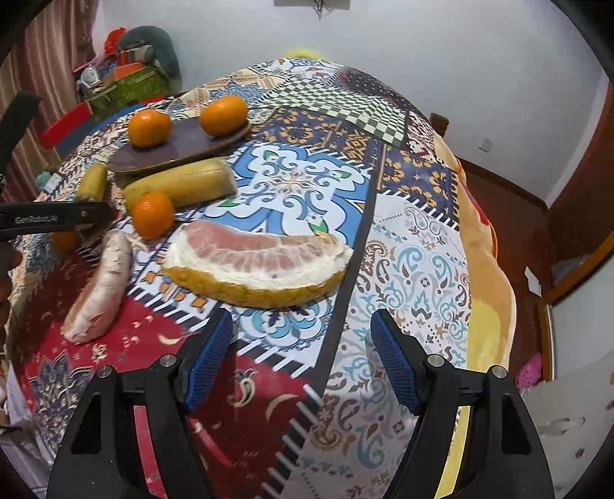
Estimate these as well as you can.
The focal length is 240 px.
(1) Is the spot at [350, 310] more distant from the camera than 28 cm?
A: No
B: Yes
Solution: A
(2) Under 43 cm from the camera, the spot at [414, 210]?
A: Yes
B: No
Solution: A
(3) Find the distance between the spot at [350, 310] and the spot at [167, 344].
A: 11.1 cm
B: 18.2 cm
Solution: A
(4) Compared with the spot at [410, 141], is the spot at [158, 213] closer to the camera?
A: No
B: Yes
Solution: B
